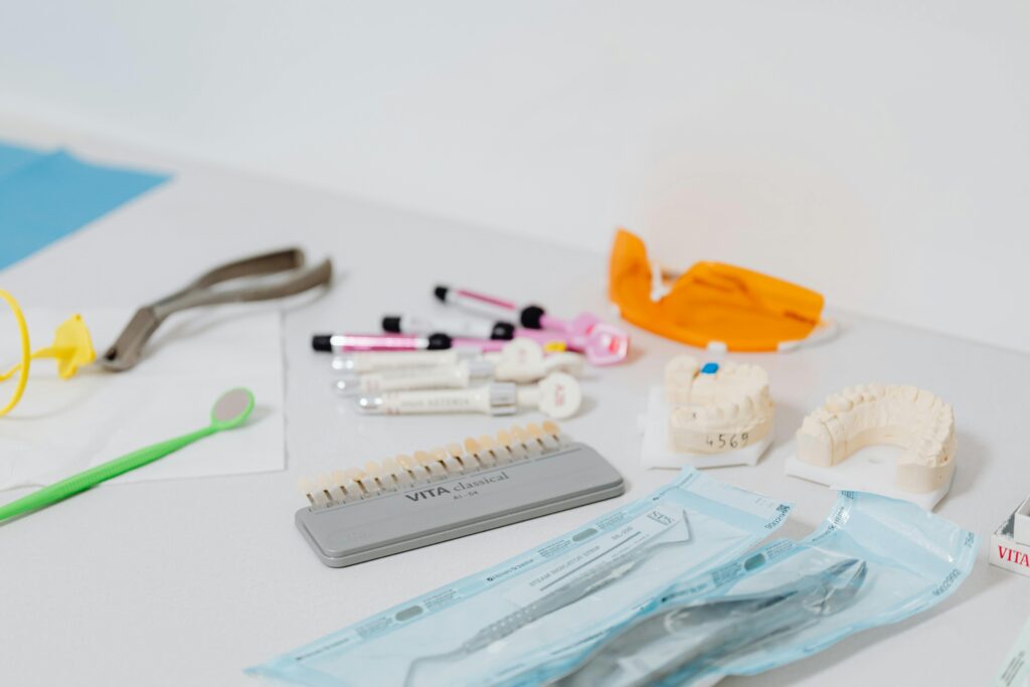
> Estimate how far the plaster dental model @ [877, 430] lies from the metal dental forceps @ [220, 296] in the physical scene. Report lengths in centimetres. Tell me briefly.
Around 35.8 cm, point to point.
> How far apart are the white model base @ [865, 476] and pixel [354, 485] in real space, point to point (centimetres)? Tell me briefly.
Somewhere around 22.0 cm.
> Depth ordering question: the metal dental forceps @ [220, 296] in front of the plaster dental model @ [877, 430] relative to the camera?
No
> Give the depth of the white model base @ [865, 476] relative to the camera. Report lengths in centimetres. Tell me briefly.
The camera is 81.1 cm from the white model base @ [865, 476].
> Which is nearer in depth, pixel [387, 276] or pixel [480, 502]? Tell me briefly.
It's pixel [480, 502].
